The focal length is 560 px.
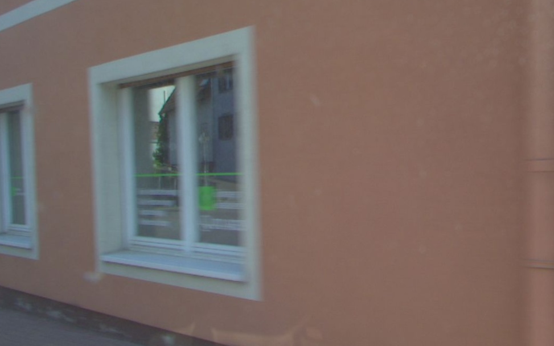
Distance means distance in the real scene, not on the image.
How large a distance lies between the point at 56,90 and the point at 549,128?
4.68 meters

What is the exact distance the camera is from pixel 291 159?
11.5ft

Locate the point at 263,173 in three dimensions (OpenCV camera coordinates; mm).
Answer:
(-72, 4, 3674)

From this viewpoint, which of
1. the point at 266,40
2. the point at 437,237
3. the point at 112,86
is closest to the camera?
the point at 437,237

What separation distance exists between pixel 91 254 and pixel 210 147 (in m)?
2.12

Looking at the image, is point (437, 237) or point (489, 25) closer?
point (489, 25)

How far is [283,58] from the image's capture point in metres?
3.51

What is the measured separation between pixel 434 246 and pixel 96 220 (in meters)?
3.94

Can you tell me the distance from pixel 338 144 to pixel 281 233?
2.28 feet

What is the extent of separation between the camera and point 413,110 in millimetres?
2833

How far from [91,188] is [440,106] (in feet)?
13.1

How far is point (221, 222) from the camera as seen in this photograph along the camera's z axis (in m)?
3.99

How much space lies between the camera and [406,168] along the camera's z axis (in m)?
2.88

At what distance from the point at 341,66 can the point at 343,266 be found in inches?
43.0

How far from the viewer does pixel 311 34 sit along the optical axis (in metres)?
3.34

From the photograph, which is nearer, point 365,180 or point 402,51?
point 402,51

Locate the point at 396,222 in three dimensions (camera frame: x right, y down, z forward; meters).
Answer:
(0.64, 0.25, 2.92)

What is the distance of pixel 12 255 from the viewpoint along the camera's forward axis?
660 cm

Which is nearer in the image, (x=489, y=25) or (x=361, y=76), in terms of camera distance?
(x=489, y=25)

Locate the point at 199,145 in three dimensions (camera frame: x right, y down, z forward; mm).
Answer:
(-534, -187, 4172)

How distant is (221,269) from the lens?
3988 millimetres

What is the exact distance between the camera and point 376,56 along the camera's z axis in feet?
9.82

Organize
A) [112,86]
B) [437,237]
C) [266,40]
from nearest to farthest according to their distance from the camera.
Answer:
1. [437,237]
2. [266,40]
3. [112,86]
